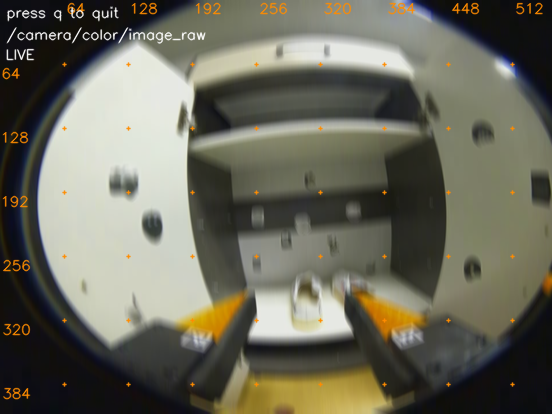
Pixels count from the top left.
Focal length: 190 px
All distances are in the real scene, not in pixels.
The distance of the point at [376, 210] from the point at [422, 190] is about 19.1 cm.
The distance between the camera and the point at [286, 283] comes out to 54.1 cm.
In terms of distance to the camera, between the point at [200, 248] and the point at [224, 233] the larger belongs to the point at [224, 233].
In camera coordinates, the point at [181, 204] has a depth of 27.2 cm.
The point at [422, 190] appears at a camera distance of 31.1 cm.
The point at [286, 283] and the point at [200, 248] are 33.1 cm apart.
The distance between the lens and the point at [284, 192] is 54.4 cm.
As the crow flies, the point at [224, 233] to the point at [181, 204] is 21.5 cm.
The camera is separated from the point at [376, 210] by 49.3 cm.
